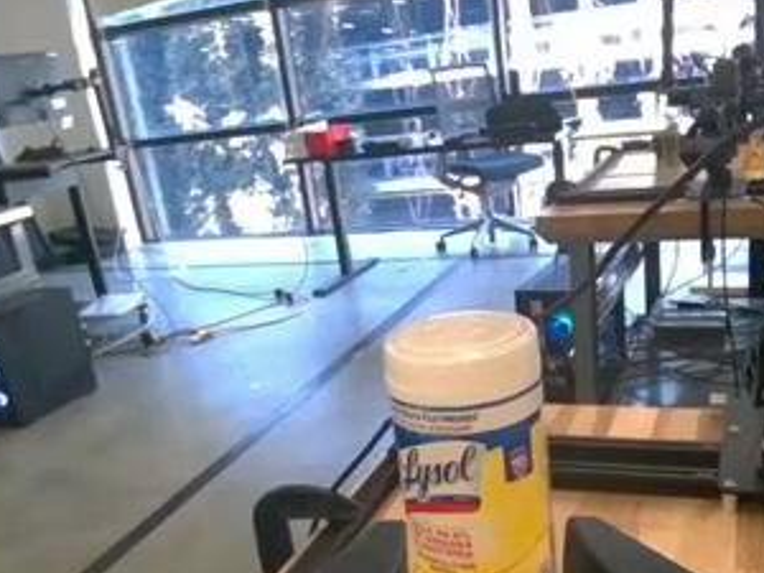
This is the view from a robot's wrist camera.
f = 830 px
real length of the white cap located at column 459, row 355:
9.7 cm
